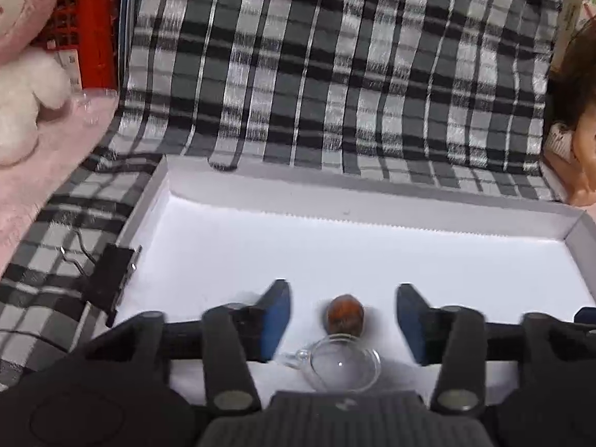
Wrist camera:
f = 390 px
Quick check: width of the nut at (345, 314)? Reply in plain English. The span of the nut at (345, 314) from edge to edge is 1.8 cm.
